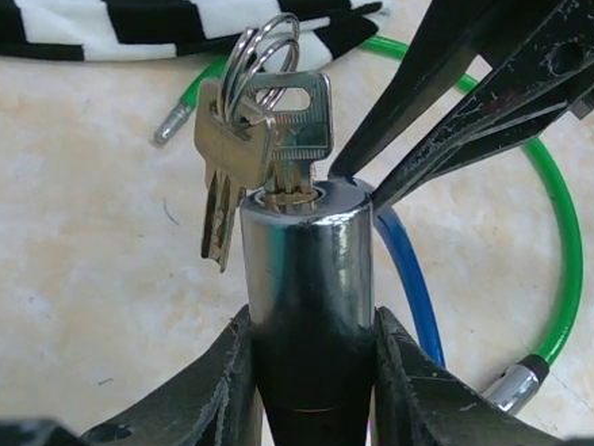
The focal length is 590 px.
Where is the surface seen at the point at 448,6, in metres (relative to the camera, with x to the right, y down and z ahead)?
(0.044, -0.062, 0.168)

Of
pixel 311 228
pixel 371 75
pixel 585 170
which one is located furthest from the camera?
pixel 585 170

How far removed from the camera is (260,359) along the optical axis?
11.6 centimetres

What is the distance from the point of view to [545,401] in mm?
365

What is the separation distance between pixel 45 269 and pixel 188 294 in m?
0.074

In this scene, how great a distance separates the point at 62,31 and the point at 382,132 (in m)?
0.262

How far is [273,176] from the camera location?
10.9 cm

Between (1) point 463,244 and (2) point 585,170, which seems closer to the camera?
(1) point 463,244

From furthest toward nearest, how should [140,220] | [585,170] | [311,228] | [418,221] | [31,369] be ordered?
[585,170] > [418,221] > [140,220] > [31,369] > [311,228]

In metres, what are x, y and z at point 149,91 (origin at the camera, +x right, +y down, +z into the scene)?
(-0.095, -0.084, 0.385)

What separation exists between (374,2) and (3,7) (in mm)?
257

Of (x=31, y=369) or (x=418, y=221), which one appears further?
(x=418, y=221)

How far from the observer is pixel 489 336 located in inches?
14.81

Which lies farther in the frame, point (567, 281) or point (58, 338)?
point (567, 281)

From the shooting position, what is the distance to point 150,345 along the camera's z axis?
303mm

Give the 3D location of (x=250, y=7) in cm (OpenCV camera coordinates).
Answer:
(-3.1, -14.5, 40.2)

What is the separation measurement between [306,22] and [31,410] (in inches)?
11.92

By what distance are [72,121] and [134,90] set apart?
0.047m

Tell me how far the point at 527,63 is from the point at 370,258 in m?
0.087

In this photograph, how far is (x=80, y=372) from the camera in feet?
0.936

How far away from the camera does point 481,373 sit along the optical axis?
359mm

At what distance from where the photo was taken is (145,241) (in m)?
0.331

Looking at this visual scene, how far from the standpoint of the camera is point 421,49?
0.578ft
